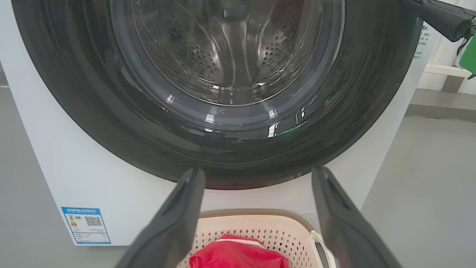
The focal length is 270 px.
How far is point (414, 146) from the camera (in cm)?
105.9
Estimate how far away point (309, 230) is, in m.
0.491
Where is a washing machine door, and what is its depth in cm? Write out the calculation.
Location: (371, 72)
Edges: (33, 62), (409, 62)
Size in the image = 409 - 33 = 376 px
Physical size ≈ 46.0 cm
Depth = focal length * physical size / size in the image = 270 * 46.0 / 376 = 33.0 cm
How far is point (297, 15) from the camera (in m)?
0.375
